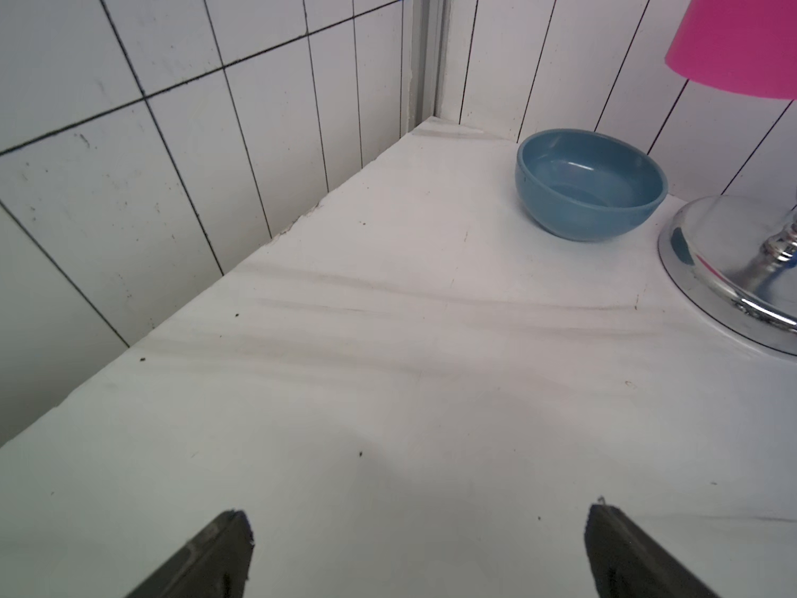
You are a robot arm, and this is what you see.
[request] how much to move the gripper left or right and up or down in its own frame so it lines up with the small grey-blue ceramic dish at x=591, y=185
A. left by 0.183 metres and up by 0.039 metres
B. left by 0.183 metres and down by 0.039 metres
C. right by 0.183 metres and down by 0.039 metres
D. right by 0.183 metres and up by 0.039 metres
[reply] D
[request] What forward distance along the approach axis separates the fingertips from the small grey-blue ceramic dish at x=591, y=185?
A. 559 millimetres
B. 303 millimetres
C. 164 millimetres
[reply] B
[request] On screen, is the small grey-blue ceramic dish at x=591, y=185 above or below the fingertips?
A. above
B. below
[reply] A
